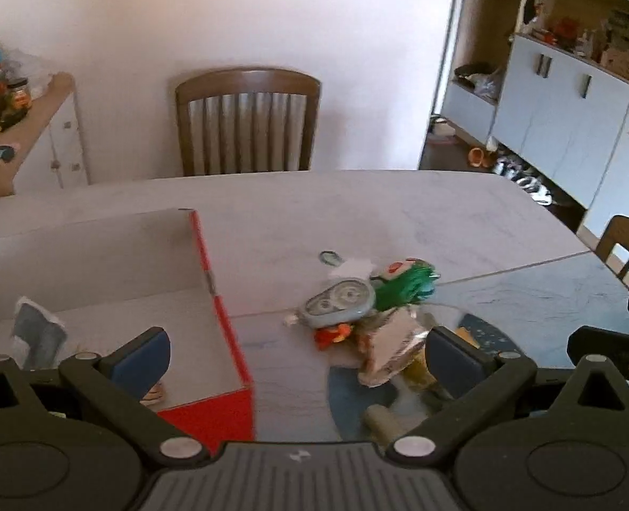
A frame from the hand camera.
[request] the depth at point (428, 242)? Round it.
[reply] 22 inches
[request] Estimate the camera's range to point (407, 72). Round it.
[reply] 52 inches
[request] Is point (505, 85) farther from the camera than point (74, 463), or is it the other way around?
[reply] point (505, 85)
[request] Of point (473, 89) and point (495, 331), which lies nearer to the camera?
[reply] point (495, 331)
[request] Estimate how far point (428, 242) lies from point (407, 72) in the physical scene. Round it.
[reply] 40 inches
[request] Please tell me the depth of point (382, 304) as seen from the camera. Round it.
[reply] 17 inches
[request] Tell me how far it is between point (74, 463) and point (382, 304). Round it.
[reply] 15 inches
